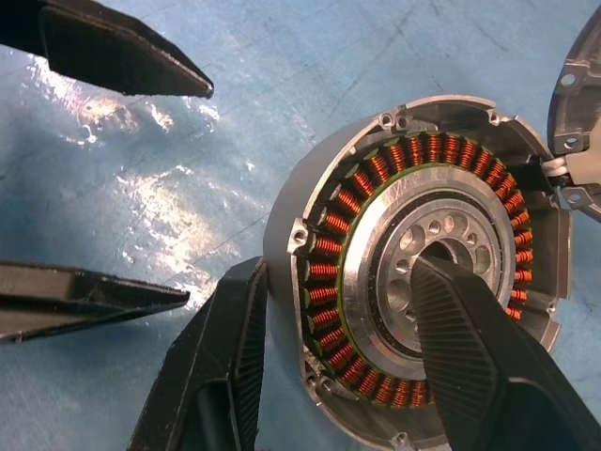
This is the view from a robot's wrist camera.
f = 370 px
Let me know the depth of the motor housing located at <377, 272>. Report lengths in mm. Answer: 98 millimetres
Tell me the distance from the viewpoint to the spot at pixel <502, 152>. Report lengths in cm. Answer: 12.3 centimetres
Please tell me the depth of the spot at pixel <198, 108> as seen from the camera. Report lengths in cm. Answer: 15.2 centimetres
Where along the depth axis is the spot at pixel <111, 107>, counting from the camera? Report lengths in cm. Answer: 14.7 centimetres
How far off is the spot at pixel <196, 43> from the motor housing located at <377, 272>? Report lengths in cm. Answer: 13.1 centimetres
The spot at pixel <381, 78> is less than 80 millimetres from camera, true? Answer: no
